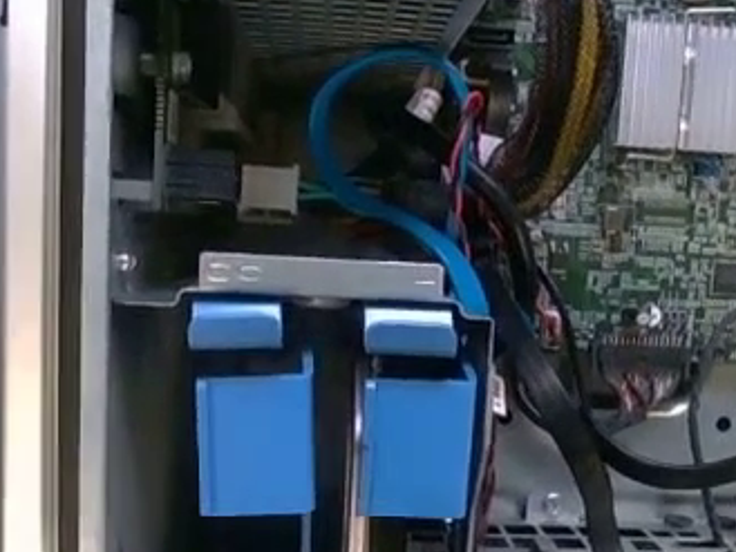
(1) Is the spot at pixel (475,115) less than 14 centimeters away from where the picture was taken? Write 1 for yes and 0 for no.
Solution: 0
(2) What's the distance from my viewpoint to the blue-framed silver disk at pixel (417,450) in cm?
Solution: about 16.2 centimeters
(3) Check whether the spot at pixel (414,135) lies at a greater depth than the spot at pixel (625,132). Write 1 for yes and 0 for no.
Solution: 0
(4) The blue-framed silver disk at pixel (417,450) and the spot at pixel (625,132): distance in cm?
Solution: about 16.9 centimeters
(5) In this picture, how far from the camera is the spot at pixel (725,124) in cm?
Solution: about 29.0 centimeters
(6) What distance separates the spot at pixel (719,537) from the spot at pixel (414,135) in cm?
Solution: about 17.1 centimeters
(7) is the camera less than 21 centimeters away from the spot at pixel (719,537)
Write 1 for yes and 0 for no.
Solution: 0
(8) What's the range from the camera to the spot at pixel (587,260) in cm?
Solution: about 29.9 centimeters
